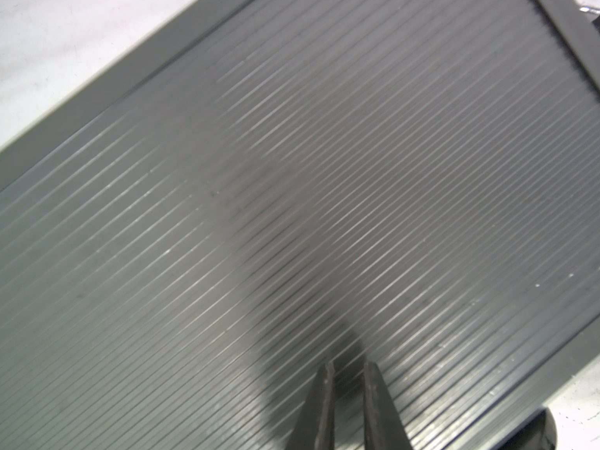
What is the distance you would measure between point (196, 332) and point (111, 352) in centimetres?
3.3

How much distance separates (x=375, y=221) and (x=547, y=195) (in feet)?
0.217

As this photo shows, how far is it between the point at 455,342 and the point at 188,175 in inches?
4.52

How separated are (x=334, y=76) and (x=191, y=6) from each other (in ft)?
0.192

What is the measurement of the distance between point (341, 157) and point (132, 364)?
0.105m

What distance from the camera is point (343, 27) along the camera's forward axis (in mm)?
99

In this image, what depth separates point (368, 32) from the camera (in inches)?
3.86

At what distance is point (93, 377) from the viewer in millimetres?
107

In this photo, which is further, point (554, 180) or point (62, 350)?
point (62, 350)

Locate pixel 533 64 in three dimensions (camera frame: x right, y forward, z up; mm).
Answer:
(89, 88, 57)

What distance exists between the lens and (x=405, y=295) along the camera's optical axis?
0.092 meters

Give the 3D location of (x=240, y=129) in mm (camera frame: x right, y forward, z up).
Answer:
(-21, 102, 34)

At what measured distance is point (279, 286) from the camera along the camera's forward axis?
9.8 cm

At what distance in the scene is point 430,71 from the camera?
0.309 feet

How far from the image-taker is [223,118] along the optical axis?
0.338 ft

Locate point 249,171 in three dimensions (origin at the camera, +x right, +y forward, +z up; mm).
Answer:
(-18, 102, 19)

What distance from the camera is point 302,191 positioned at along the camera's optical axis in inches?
3.91

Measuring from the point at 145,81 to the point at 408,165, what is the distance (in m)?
0.103

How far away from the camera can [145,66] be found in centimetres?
10.7
